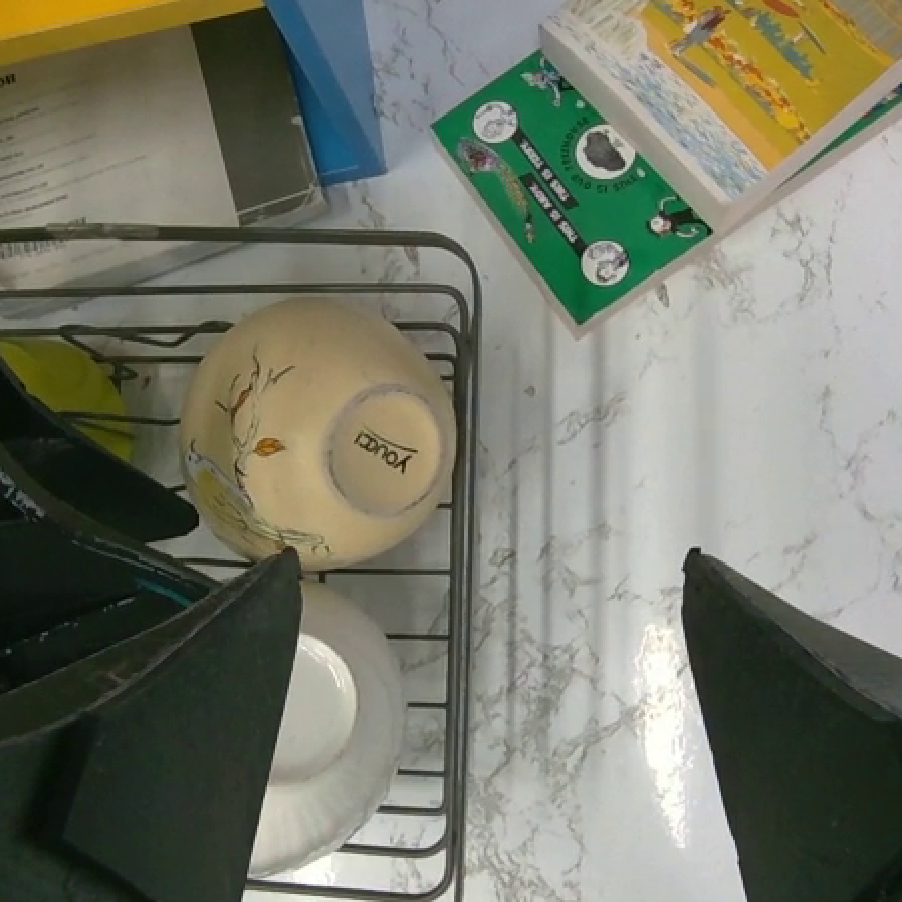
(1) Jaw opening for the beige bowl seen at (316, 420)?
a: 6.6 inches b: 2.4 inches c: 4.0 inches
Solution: c: 4.0 inches
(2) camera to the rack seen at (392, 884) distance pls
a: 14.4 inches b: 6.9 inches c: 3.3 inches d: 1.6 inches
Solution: a: 14.4 inches
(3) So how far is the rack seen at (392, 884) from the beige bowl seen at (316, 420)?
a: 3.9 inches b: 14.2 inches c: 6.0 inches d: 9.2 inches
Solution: d: 9.2 inches
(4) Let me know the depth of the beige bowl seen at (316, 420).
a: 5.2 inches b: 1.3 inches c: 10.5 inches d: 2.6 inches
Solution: c: 10.5 inches
